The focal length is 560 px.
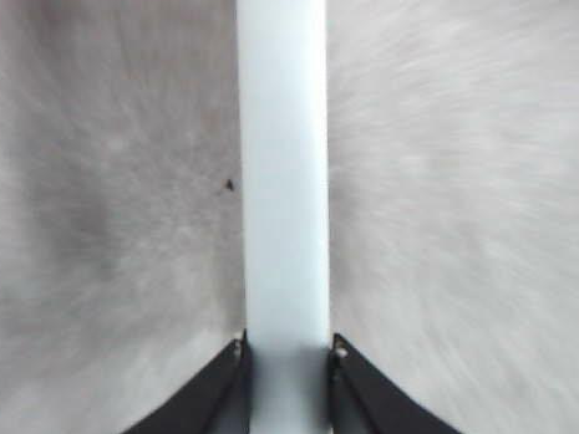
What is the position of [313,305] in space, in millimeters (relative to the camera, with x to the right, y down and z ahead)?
(5, 18, 115)

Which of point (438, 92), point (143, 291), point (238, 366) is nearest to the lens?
point (238, 366)

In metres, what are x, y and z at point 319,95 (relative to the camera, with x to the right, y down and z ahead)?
(0.006, -0.025, 0.115)

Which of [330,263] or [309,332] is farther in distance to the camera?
[330,263]

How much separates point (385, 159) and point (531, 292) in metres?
0.072

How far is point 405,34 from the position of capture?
8.15 inches

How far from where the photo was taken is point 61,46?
0.188 m

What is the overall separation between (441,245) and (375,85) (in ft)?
0.203

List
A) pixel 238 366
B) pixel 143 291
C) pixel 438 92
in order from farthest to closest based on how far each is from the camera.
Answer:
1. pixel 438 92
2. pixel 143 291
3. pixel 238 366

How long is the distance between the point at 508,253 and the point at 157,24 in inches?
5.75

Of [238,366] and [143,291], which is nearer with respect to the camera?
[238,366]

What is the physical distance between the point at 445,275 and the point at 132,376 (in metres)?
0.112

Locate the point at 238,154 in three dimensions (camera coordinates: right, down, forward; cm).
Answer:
(-1.7, -2.1, 19.2)

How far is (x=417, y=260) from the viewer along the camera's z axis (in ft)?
0.653

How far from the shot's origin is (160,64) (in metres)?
0.191

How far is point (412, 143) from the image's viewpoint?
0.203 meters

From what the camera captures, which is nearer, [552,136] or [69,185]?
[69,185]

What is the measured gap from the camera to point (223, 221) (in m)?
0.189

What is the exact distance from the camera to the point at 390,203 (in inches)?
7.87

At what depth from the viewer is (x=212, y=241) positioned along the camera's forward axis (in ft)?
0.615

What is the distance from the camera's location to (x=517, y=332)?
7.94 inches

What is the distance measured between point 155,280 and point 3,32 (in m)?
0.094
